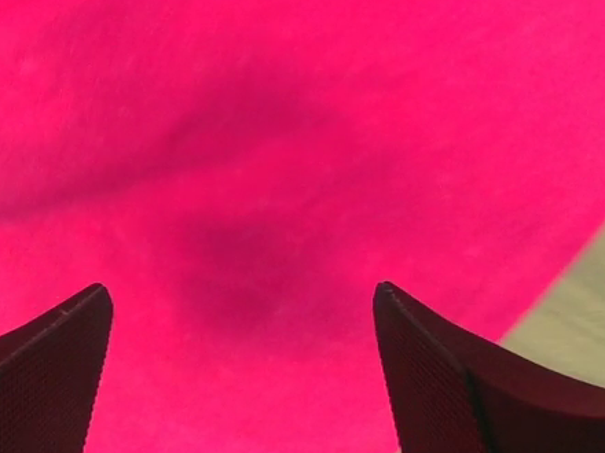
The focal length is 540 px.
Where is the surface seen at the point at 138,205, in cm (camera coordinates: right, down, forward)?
(-5.5, -0.7, 17.7)

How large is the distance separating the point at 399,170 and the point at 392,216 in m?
0.02

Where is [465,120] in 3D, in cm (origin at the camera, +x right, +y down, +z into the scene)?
(5.2, -3.4, 17.6)

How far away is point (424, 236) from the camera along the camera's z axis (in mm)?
189

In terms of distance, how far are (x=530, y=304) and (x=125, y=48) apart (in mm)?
164

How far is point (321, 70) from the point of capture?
0.548 ft

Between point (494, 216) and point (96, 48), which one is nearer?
point (96, 48)

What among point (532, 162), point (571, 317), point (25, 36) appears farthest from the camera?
point (571, 317)

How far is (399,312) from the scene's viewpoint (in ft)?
0.42

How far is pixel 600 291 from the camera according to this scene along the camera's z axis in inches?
7.92

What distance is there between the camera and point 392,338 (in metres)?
0.13

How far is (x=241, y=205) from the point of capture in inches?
7.11

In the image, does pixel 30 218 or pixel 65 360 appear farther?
pixel 30 218

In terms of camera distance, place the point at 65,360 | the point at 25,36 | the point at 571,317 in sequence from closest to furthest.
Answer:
the point at 65,360, the point at 25,36, the point at 571,317

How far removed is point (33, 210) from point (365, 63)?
0.389 ft

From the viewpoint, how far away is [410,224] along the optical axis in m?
0.19

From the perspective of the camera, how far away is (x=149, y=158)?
0.565 feet

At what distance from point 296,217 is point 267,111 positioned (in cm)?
3.7

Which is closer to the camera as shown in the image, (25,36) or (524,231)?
(25,36)

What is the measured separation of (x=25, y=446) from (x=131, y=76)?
0.11m

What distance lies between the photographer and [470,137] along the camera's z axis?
0.586 feet

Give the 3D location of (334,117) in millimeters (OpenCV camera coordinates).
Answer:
(10, -35, 173)

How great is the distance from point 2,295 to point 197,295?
2.77 inches
